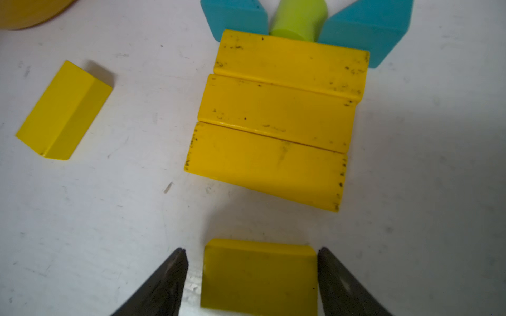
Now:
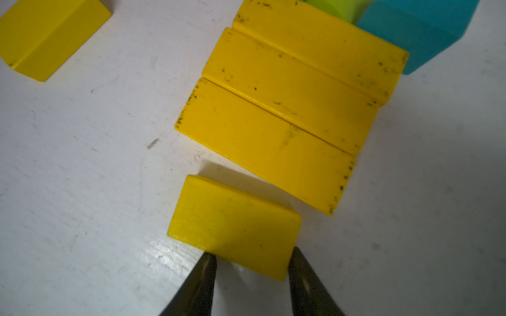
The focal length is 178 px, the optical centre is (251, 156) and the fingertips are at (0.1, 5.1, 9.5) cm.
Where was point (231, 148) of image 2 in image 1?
[236, 175]
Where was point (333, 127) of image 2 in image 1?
[320, 133]
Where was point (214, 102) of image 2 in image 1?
[212, 139]
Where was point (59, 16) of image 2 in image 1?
[74, 103]
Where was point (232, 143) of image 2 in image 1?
[236, 170]
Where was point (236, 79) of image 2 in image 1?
[227, 115]
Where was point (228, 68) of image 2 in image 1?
[218, 108]
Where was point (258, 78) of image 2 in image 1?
[246, 109]
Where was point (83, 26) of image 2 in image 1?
[93, 105]
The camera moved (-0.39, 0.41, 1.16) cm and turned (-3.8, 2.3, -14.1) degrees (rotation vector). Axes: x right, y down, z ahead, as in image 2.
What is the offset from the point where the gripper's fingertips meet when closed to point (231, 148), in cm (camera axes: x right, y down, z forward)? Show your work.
Same point in image 1: (236, 175)
Lens distortion: small, but non-square pixels can throw off triangulation
Depth ≈ 9.0 cm
Right of the camera = (x - centre x) · depth / focal length = (231 - 251) · 9.0 / 178 = -1.0 cm
Down from the camera = (y - centre y) · depth / focal length = (148 - 156) · 9.0 / 178 = -0.4 cm
Offset = (right, down, depth) - fingertips = (-1.0, -0.4, 9.0) - (0.1, 5.1, 9.5) = (-1.1, -5.5, -0.5) cm
Between the fingers? no
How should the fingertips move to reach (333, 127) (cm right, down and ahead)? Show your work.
Same point in image 1: (320, 133)
Lens distortion: small
Corrected for the turn = (320, 133) rotated by (3.8, -2.3, 14.1) degrees = (317, 138)
Disparity in x = 317 - 333 = -16 px
Pixels from centre = 317 - 251 = 66 px
Depth = (focal length · move right - pixels from centre · move ahead) / disparity = (178 · (-0.39) - 66 · 1.16) / (-16) = (-69.42 - 76.56) / (-16) = -145.98 / (-16) = 9.1 cm
Right of the camera = (x - centre x) · depth / focal length = (333 - 251) · 9.1 / 178 = 4.2 cm
Down from the camera = (y - centre y) · depth / focal length = (127 - 156) · 9.1 / 178 = -1.5 cm
Offset = (right, down, depth) - fingertips = (4.2, -1.5, 9.1) - (0.1, 5.1, 9.5) = (4.1, -6.6, -0.4) cm
Between the fingers? no
